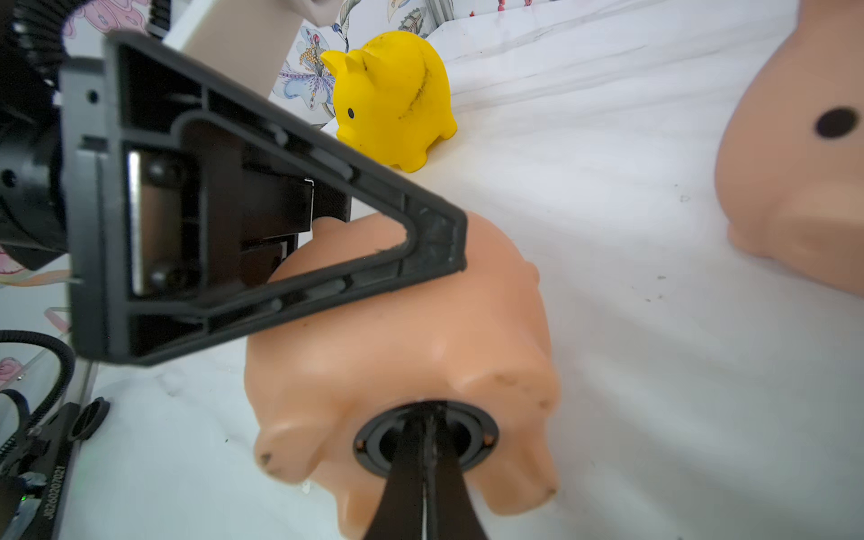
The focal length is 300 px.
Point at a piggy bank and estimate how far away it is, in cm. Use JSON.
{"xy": [391, 92], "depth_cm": 24.2}
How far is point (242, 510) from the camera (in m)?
0.170
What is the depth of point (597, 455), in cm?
12.0
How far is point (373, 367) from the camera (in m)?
0.072
